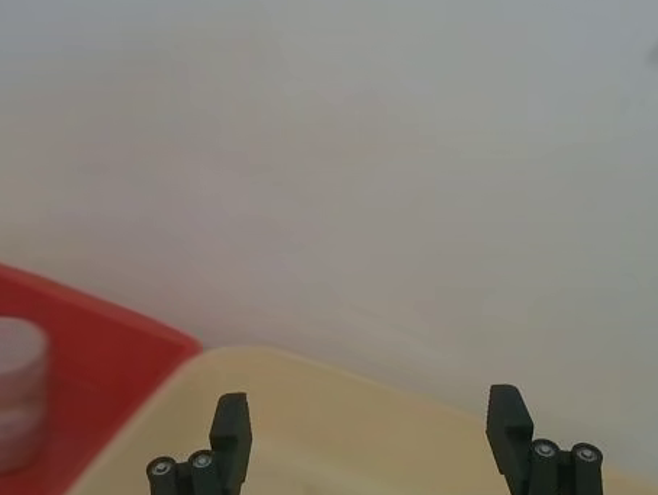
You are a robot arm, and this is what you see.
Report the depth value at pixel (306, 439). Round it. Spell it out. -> Thirty-three centimetres.
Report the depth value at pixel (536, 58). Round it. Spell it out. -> Twenty-eight centimetres.
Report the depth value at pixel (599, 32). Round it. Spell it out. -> Twenty-seven centimetres.
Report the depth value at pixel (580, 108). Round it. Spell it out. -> Twenty-eight centimetres.
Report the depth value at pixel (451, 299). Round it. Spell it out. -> Thirty-five centimetres.
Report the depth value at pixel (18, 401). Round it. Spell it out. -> Thirty centimetres.
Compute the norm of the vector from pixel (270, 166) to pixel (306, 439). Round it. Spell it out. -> Sixteen centimetres.
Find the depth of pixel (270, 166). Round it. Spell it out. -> Thirty-five centimetres.
